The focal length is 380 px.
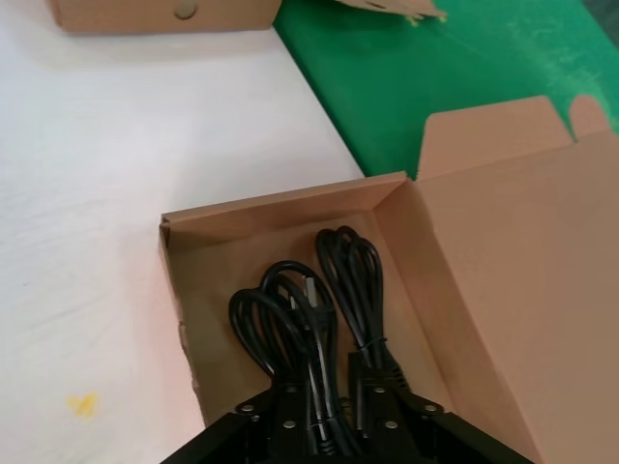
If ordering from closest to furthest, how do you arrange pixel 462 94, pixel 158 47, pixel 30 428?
1. pixel 30 428
2. pixel 158 47
3. pixel 462 94

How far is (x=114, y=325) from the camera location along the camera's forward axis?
21.9cm

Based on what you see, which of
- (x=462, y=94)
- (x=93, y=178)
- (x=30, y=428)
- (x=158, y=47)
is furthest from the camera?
(x=462, y=94)

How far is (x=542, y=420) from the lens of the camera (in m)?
0.228

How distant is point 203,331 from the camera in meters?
0.236

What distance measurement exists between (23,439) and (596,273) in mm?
376

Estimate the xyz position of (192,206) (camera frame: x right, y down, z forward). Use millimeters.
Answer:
(-83, -19, 265)

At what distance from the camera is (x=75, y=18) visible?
0.863 ft

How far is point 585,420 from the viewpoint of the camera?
23.5cm

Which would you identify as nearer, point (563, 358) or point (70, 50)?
point (563, 358)

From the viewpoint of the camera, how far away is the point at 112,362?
0.696 feet

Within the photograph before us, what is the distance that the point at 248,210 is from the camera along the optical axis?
0.228 m

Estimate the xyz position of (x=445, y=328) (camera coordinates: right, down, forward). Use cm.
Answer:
(9.3, 6.6, 26.3)

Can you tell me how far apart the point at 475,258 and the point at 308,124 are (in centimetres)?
17.7

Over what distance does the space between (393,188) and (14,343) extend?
0.814ft

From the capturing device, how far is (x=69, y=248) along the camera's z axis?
225 mm

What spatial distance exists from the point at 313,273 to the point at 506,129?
0.198 metres

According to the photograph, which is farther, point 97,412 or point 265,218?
point 265,218

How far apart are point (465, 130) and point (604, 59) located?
0.471 meters

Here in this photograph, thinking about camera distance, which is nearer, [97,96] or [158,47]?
[97,96]

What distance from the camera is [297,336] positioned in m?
0.216

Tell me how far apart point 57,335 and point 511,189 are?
314mm

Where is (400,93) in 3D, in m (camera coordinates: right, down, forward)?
(0.089, -0.139, 0.374)
